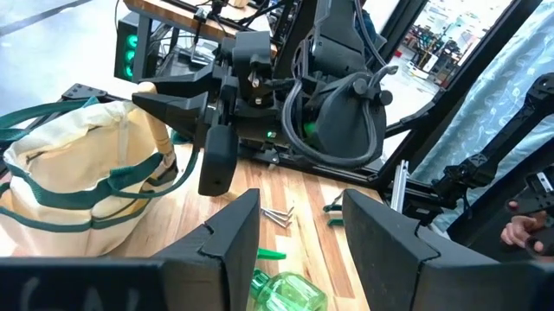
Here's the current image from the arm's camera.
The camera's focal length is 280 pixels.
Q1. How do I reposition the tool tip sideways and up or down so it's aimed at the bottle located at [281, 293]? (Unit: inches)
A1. The move is 0.3in to the left and 8.2in down.

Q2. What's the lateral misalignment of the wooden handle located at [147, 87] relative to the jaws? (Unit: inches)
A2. Just about 5.5in to the left.

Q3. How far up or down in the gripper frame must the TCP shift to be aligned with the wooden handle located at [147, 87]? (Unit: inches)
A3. Shift 1.1in up to line up.

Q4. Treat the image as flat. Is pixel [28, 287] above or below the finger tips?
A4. In the image, pixel [28, 287] is below the finger tips.

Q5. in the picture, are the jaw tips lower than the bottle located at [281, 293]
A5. No.

